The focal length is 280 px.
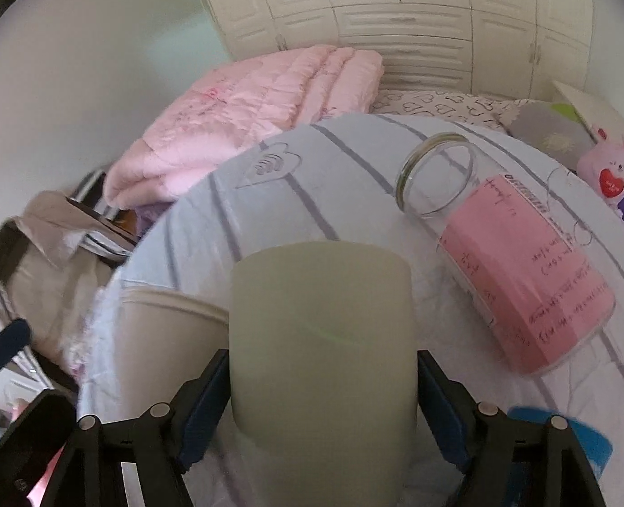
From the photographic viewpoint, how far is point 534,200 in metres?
0.100

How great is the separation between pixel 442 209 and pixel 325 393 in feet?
0.531

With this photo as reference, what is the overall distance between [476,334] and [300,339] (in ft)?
0.370

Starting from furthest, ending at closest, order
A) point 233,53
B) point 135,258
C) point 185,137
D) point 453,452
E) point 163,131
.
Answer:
point 233,53, point 163,131, point 185,137, point 135,258, point 453,452

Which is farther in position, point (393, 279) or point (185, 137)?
point (185, 137)

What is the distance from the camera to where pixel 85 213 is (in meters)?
0.650

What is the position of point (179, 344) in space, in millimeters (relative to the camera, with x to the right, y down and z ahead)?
(-66, 43, 121)

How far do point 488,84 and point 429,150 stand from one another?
5.788 ft

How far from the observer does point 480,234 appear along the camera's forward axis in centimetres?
11.1

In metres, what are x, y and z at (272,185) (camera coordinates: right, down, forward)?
(-0.035, -0.061, 0.243)

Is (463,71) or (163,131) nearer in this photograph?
(163,131)

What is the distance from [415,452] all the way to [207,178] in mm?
306

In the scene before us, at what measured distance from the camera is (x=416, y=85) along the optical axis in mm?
1434

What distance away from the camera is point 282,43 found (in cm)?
145.2

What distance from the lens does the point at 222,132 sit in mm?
706

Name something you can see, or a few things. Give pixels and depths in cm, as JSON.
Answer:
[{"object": "pink label", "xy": [521, 270], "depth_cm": 9.4}, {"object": "white cup", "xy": [169, 329], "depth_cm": 12.1}, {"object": "pale green cup", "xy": [323, 370], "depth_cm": 7.5}]

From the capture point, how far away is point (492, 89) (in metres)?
1.222

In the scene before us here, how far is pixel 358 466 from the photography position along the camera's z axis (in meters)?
0.067
